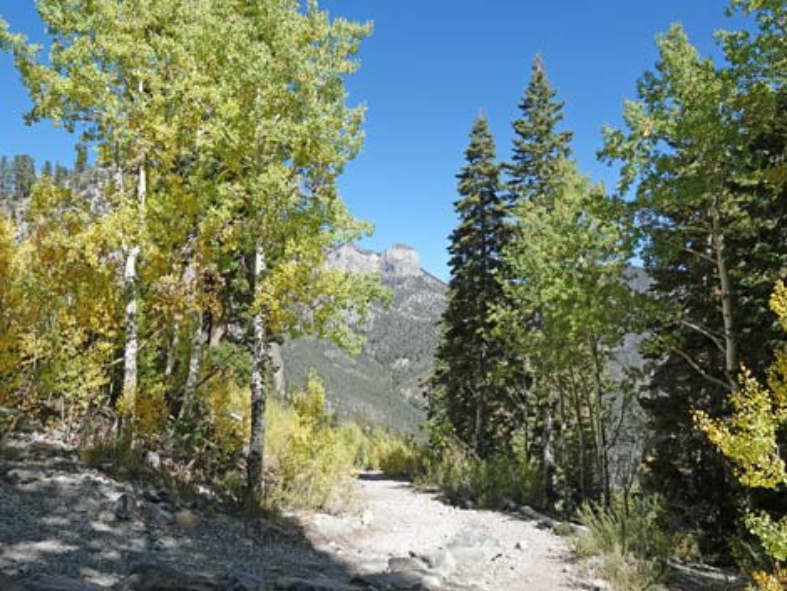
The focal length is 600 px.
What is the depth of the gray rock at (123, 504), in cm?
693.4
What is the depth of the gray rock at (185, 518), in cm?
743.4
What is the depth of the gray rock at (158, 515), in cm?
726.4
